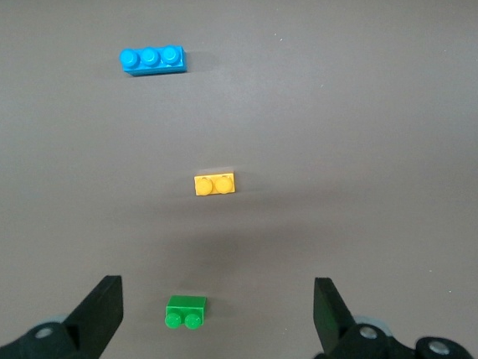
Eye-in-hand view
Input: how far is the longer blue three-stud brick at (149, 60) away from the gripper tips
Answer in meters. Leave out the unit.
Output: 0.409
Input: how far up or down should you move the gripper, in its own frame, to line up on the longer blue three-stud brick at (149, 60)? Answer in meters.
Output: 0.185 up
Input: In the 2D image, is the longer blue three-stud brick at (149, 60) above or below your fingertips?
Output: above
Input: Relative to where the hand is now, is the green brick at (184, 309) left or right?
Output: left
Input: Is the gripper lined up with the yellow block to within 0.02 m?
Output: no
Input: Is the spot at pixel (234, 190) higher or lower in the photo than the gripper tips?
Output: higher
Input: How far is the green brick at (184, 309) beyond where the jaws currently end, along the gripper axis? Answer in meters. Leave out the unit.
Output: 0.355
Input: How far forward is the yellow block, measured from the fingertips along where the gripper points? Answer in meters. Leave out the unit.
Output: 0.346
